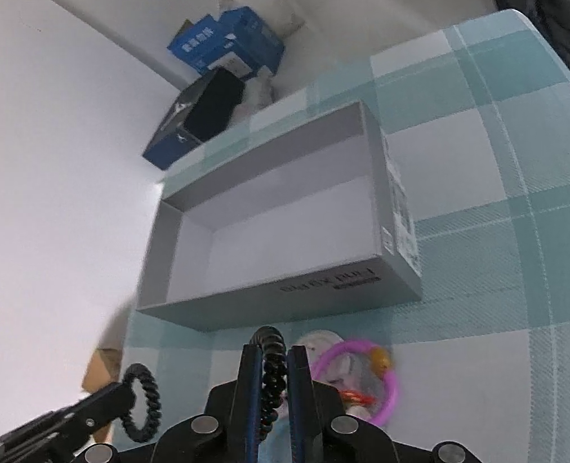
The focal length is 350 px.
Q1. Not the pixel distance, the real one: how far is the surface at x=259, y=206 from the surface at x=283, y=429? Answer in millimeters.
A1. Best guess: 167 mm.

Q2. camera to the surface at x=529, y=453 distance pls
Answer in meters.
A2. About 0.102 m from the camera.

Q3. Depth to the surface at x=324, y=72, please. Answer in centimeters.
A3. The depth is 114.6 cm.

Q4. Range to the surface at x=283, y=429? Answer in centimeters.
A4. I'd say 18.8 cm.

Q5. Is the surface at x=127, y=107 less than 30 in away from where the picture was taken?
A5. No

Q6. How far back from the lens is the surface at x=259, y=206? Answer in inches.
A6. The depth is 10.8 in.

